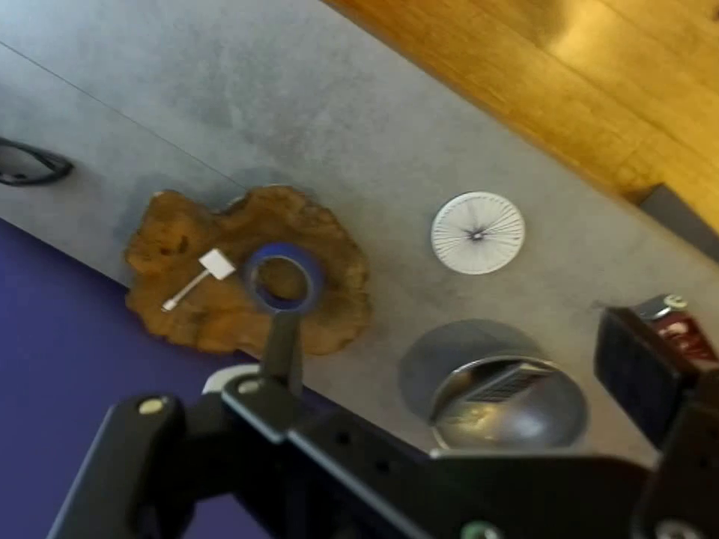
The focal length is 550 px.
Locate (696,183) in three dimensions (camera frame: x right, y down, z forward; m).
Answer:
(0.847, -0.216, 1.406)

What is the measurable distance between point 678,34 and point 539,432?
0.996 metres

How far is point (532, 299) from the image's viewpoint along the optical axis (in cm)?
68.4

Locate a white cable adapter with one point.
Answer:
[216, 264]

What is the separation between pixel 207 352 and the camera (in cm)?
75.9

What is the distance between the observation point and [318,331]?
0.717 meters

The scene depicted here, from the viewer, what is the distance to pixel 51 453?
546mm

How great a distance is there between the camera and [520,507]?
0.279 ft

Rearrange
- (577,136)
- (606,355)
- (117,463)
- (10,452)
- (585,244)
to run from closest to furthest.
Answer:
(117,463) → (606,355) → (10,452) → (585,244) → (577,136)

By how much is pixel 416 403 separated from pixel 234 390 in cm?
70.8

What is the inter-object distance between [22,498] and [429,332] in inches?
18.99

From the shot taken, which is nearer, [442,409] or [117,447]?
[117,447]

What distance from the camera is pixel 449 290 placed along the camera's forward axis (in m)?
0.693

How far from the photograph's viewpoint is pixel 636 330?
0.142 metres

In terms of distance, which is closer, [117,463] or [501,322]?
[117,463]

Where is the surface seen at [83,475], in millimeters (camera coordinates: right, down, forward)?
(-45, 34, 89)

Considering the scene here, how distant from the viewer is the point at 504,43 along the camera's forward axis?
4.180 feet

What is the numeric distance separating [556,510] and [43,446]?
0.596 metres

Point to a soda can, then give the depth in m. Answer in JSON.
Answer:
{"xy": [687, 337], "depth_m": 0.667}
